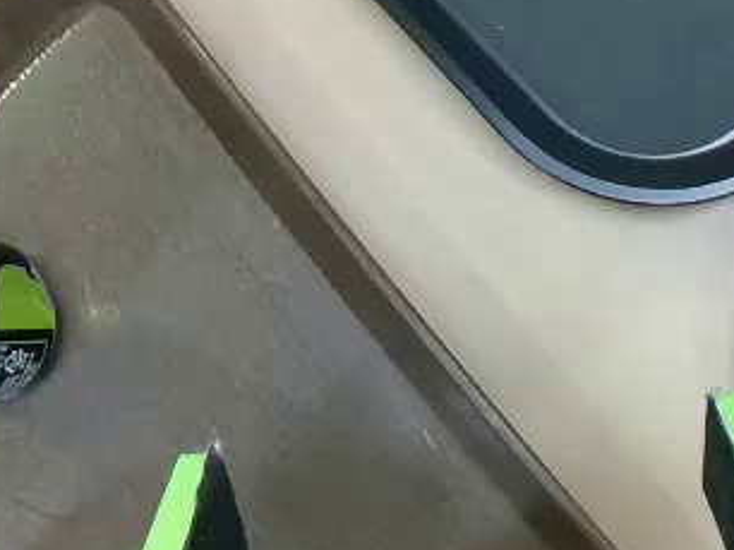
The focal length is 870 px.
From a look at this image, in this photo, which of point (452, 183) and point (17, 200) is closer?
point (452, 183)

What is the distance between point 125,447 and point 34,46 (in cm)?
13.6

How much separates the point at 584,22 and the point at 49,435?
21.1 cm

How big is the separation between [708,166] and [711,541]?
107 mm

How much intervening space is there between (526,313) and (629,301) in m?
0.029

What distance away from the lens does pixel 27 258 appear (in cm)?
27.3

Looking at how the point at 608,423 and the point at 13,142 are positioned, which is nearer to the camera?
the point at 608,423

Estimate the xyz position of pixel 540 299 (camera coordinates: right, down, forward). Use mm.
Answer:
(48, 7, 240)

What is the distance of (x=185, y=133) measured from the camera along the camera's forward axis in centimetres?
26.2

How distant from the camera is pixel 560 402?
0.238 m

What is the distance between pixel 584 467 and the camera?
236mm

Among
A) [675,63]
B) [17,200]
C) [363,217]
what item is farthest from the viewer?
[17,200]

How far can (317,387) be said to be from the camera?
0.251 m

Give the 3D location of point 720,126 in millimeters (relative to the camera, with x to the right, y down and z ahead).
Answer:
(99, -40, 227)

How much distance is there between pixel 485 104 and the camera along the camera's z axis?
24.0cm

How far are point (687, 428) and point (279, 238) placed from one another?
5.08 inches

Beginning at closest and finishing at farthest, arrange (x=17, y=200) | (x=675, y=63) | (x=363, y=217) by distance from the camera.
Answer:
(x=675, y=63), (x=363, y=217), (x=17, y=200)

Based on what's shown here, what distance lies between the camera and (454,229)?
246mm

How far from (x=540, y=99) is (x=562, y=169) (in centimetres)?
2.1

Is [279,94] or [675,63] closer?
[675,63]

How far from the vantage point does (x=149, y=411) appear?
0.263 m

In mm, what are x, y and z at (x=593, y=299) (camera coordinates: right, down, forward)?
(63, 7, 237)

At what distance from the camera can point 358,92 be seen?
0.830 ft
